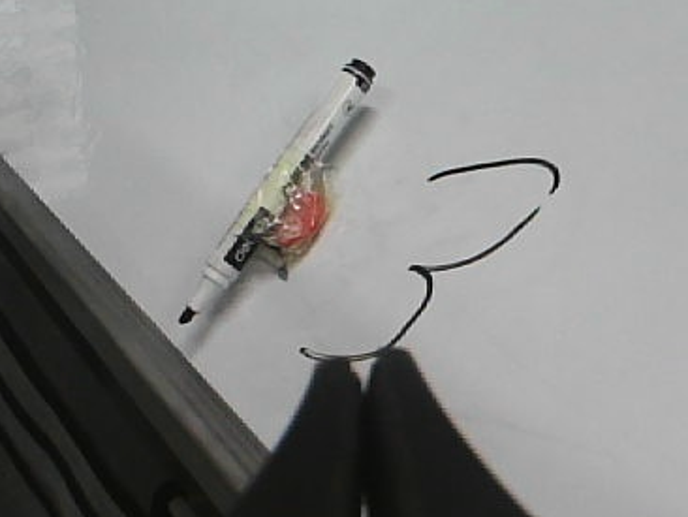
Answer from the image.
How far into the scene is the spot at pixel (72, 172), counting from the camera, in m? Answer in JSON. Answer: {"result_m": 0.533}
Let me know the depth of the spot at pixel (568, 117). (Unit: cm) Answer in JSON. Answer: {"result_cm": 36.4}
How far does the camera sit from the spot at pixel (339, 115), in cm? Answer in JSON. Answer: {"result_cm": 40.9}
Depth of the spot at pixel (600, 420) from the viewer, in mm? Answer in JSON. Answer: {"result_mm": 301}
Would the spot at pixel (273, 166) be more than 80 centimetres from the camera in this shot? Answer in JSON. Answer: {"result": false}
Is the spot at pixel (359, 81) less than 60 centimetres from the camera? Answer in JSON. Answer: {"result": true}
